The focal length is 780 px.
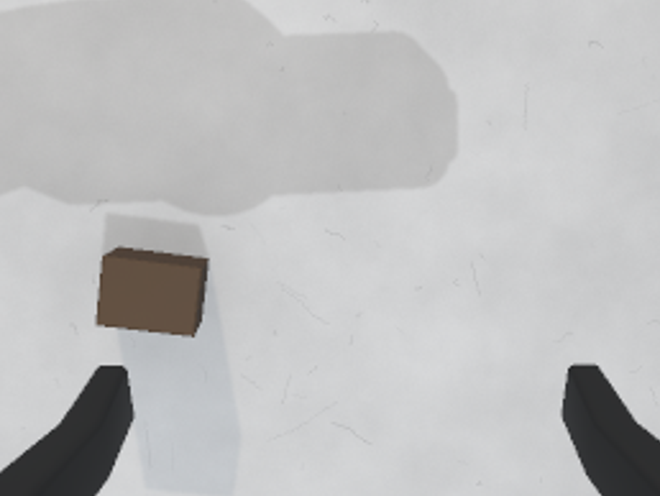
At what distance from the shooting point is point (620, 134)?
1.095 feet

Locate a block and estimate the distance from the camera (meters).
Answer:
(152, 292), 0.293 meters

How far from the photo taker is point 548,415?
345 millimetres

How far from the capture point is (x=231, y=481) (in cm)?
33.7

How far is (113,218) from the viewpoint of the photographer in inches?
12.69

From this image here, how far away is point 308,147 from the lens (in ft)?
1.066

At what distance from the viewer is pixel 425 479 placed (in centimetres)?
34.4

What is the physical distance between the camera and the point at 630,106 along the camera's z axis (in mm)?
333
